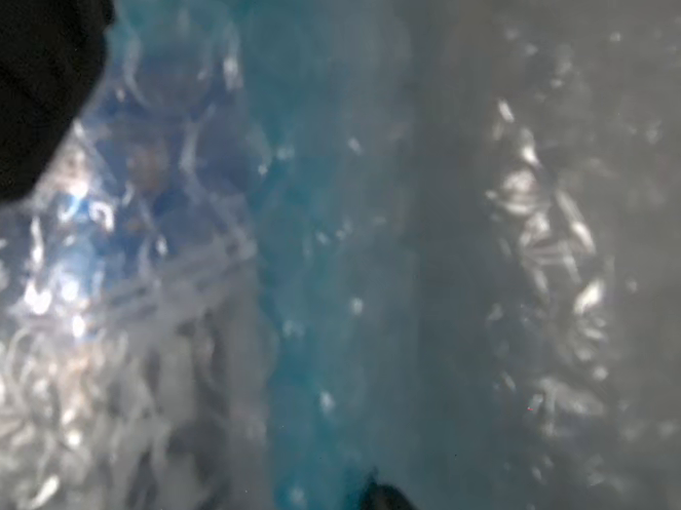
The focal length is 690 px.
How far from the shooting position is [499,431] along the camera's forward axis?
14.0 cm

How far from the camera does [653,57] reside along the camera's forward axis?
12.7 centimetres

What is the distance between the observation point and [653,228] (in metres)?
0.132

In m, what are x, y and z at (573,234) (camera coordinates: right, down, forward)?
(0.038, -0.005, 0.133)

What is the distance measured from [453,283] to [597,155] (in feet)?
0.103

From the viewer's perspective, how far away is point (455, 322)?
13.7 centimetres

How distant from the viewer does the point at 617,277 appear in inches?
5.26

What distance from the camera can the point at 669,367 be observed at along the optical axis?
13.5cm

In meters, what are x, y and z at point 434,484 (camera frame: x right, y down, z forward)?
(0.015, 0.038, 0.142)

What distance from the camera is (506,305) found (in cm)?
13.6

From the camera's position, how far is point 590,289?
13.4cm

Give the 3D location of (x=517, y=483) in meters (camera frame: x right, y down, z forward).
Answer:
(0.029, 0.036, 0.141)

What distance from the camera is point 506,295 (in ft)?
0.445
